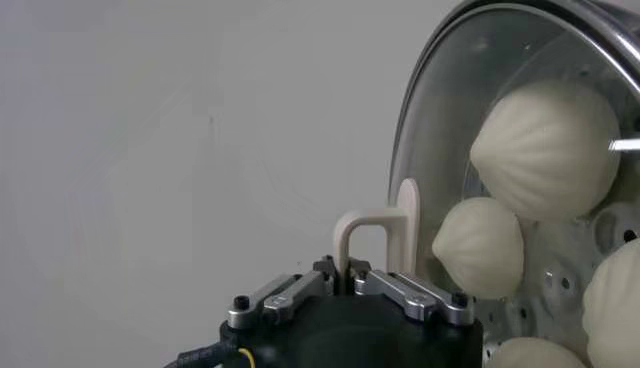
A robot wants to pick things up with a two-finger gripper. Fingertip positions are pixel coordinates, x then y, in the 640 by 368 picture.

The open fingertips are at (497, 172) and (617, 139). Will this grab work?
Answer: Yes

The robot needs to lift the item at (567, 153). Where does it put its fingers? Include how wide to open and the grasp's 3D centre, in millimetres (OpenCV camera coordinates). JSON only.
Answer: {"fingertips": [[512, 217], [568, 73]], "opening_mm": 90, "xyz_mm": [123, -19, 187]}

